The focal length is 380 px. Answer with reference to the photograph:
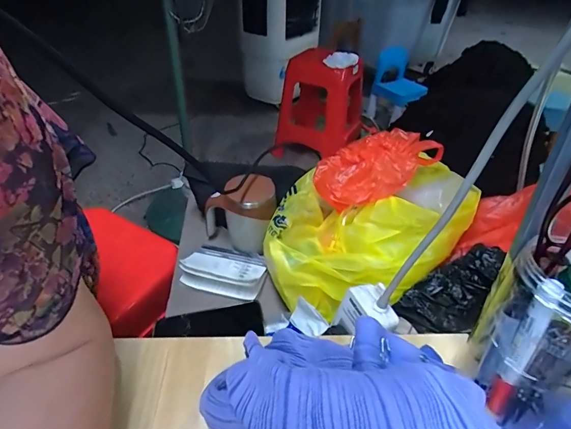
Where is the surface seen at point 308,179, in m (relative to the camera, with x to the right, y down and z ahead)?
(0.042, -0.064, 0.688)

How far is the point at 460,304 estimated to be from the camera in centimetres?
51.9

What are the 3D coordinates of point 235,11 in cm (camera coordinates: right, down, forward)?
(-33.6, -137.2, 255.1)

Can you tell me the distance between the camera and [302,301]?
1.703ft

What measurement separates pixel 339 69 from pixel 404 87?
27.24 inches

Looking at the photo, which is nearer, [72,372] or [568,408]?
[72,372]

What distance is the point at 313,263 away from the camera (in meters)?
0.554

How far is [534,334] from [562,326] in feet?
0.071

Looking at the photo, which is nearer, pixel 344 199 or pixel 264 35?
pixel 344 199

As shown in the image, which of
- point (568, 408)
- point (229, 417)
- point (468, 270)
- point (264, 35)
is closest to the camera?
point (229, 417)

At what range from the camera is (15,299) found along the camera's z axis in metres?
0.219

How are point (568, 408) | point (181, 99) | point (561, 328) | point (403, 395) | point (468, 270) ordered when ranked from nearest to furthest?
point (403, 395) < point (561, 328) < point (568, 408) < point (468, 270) < point (181, 99)

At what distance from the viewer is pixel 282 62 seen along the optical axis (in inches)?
99.79

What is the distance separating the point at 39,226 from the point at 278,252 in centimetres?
37.1

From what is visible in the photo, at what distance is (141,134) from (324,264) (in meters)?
1.899

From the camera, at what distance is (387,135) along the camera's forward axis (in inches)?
24.94

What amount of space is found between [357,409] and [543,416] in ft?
0.735

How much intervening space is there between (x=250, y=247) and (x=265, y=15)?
7.241 ft

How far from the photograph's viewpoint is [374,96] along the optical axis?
2.554m

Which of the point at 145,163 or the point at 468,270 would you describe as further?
the point at 145,163

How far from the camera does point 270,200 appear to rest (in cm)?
68.2

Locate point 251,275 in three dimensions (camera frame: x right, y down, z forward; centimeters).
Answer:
(-5.7, 10.2, 63.0)

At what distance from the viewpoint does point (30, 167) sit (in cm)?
18.9
